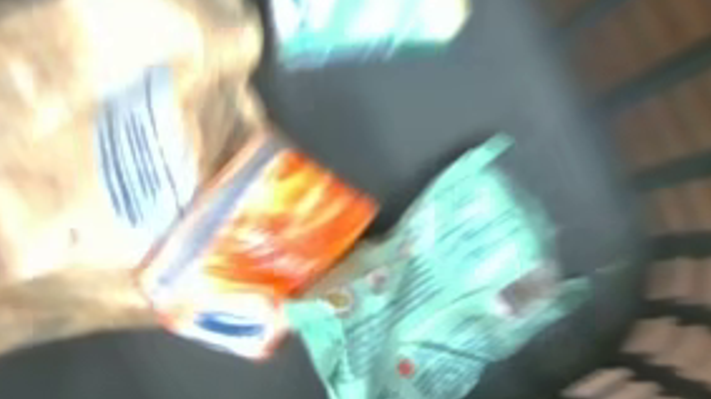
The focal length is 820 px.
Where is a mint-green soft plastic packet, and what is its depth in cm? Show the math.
Location: (443, 294)
Edges: (364, 243), (476, 382)
Apparent size = √((476 − 364)² + (382 − 243)²) = 179 px
Actual size ≈ 7.2 cm
Depth = focal length × actual size / apparent size = 820 × 7.2 / 179 = 33.0 cm
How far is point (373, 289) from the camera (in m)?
0.32
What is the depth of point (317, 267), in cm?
30.9
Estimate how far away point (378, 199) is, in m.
0.34
